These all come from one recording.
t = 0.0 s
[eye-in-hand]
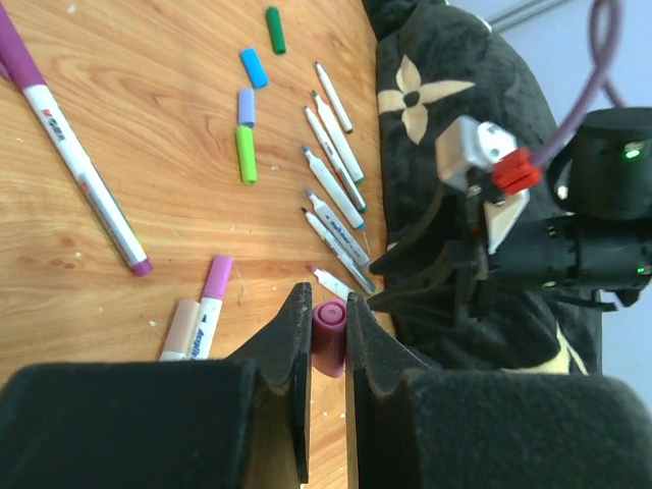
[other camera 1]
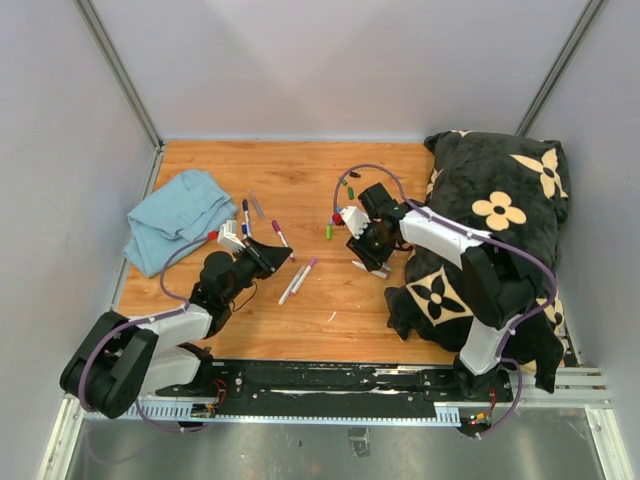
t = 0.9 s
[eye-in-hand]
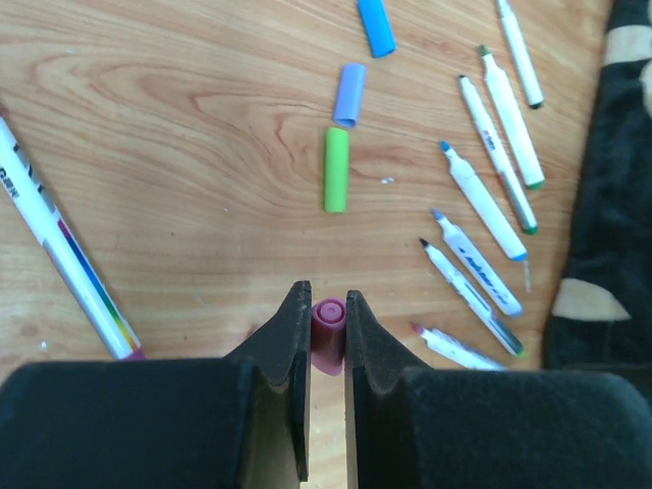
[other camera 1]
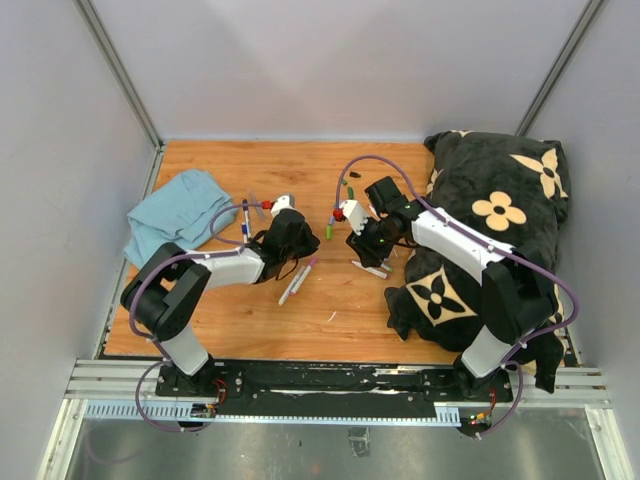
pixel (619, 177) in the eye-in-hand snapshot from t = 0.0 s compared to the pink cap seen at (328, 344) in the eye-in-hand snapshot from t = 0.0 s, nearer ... The pink cap seen at (328, 344) in the eye-in-hand snapshot from t = 0.0 s
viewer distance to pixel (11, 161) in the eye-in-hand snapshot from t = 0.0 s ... 0.174 metres
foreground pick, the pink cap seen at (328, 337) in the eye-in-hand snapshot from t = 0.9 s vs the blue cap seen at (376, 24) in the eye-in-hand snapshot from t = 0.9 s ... The pink cap
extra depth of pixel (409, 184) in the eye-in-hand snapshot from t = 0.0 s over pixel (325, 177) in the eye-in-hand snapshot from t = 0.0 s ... 0.118 metres
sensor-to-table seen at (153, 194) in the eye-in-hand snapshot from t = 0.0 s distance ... 0.231 metres
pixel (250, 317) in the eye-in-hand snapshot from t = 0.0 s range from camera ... 0.274 metres
